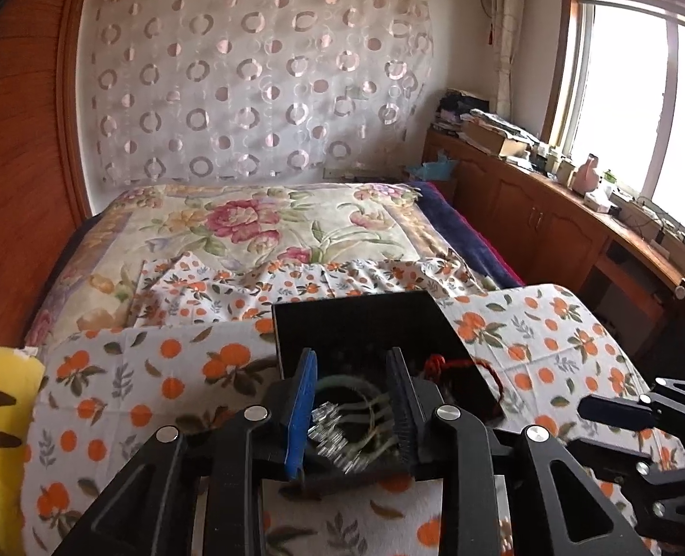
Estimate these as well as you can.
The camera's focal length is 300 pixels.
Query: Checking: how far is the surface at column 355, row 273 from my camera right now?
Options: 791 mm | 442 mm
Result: 791 mm
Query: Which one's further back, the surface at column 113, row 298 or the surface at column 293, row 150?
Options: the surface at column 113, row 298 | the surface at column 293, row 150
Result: the surface at column 293, row 150
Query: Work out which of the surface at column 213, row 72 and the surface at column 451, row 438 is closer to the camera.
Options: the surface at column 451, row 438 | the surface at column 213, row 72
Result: the surface at column 451, row 438
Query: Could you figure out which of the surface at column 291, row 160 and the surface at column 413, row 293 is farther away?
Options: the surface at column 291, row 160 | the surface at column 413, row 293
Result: the surface at column 291, row 160
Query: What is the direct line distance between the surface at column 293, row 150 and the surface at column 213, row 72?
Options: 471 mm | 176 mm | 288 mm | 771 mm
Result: 771 mm
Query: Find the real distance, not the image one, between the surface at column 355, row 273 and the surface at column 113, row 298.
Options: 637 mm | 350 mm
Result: 637 mm
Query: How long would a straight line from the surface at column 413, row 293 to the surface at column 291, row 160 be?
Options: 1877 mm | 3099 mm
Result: 1877 mm
